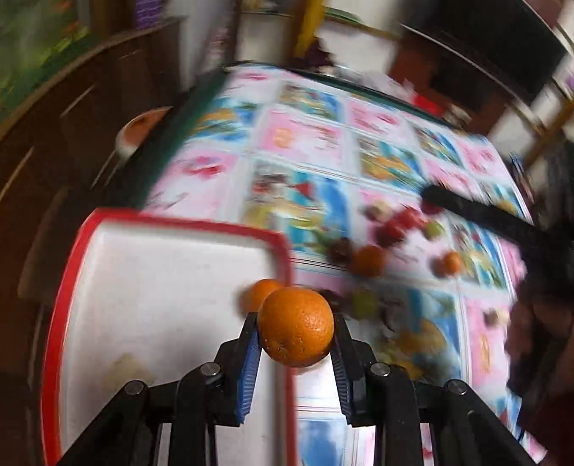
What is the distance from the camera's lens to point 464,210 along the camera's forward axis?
17.4 cm

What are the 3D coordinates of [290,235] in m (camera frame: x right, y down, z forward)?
(0.004, 0.002, 0.274)

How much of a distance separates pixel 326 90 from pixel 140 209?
0.45 m

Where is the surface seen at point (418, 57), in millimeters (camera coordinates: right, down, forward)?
(762, -1070, 1152)

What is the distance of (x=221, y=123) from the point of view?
345 mm

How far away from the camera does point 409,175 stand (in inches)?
15.05

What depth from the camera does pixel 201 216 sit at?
10.26 inches

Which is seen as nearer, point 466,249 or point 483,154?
point 466,249

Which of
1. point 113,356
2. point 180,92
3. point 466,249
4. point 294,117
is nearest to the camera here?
point 113,356

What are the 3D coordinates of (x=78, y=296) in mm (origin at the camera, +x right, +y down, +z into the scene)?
(-187, 51, 172)

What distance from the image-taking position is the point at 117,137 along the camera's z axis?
24.94 inches

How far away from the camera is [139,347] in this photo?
0.17m

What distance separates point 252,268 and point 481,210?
0.670 feet

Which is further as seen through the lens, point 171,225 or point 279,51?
point 279,51

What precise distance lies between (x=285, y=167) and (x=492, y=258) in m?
0.35

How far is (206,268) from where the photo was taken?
22.7 cm

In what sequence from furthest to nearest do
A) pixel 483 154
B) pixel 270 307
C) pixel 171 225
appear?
pixel 483 154
pixel 171 225
pixel 270 307

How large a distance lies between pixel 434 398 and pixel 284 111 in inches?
17.09

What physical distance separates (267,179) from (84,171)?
40.14 inches

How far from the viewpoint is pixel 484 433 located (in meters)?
0.04

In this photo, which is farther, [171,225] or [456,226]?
[456,226]

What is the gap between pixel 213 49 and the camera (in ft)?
3.68

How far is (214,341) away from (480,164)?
2.064 feet
